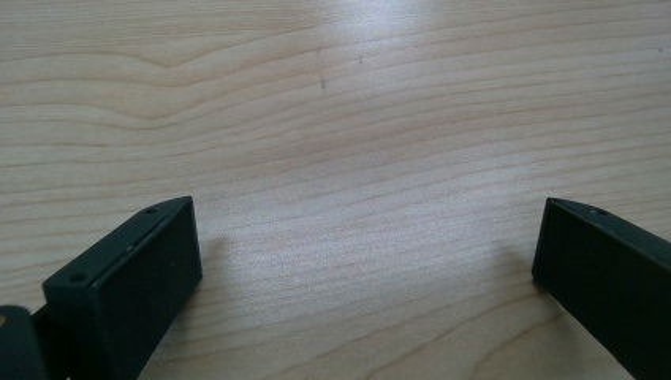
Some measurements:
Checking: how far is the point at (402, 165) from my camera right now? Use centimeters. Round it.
11cm
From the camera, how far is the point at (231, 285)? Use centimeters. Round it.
9cm
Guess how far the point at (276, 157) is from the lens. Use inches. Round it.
4in
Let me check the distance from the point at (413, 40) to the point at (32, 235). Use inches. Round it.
6in
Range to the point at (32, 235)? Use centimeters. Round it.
10cm
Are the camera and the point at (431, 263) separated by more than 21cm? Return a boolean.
false
